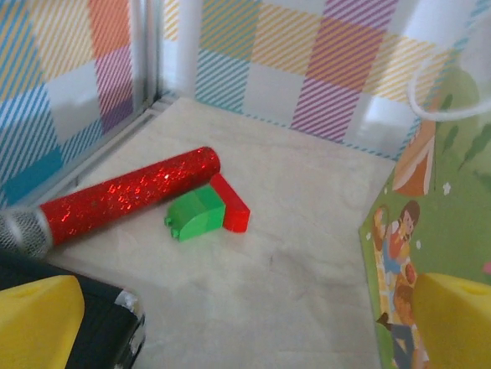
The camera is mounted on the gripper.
Question: Would the black case seen at (109,341) be on the left or right hand side of a person facing the camera head-on?
Answer: right

Question: Which edge of the image, right or left, is the red glitter tube closer to than the gripper is?
Answer: left

Question: If the image gets a direction arrow showing which way the red glitter tube must move to reach the gripper, does it point right or left?
Answer: right

